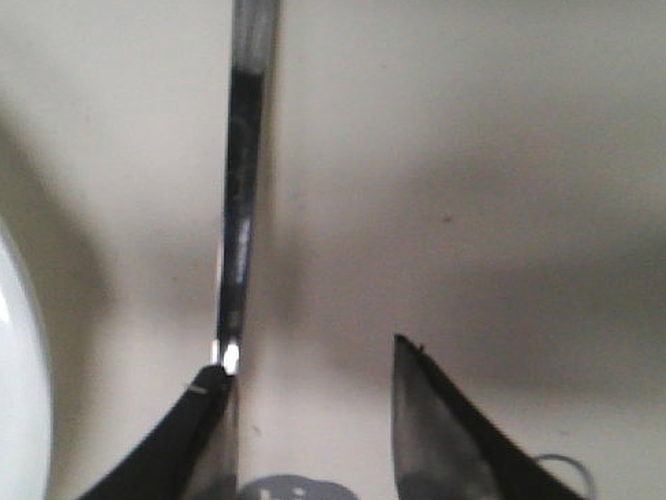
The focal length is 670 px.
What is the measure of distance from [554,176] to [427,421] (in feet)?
0.270

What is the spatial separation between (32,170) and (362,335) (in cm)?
8.6

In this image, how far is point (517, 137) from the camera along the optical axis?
152mm

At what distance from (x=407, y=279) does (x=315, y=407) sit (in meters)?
0.039

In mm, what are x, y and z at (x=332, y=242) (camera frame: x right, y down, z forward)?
(0, -2, 157)

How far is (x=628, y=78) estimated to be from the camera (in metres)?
0.149

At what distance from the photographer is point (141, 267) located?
0.515ft

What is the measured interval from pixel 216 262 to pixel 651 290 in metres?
0.101

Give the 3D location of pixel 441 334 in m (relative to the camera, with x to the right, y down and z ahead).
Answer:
(0.026, 0.020, 0.162)

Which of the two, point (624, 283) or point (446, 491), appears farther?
point (624, 283)

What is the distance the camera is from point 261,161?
5.99 inches

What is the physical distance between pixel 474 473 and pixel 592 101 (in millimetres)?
100

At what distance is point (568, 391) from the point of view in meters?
0.166

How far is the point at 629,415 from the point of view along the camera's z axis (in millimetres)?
167

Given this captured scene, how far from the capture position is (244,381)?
0.538 feet

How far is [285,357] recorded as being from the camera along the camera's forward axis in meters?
0.163

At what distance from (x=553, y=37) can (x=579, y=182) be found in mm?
32

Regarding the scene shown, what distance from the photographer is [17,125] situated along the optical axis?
0.489 ft

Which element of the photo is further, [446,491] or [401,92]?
[401,92]

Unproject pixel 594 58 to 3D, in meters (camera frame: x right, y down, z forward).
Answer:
(0.057, -0.042, 0.148)
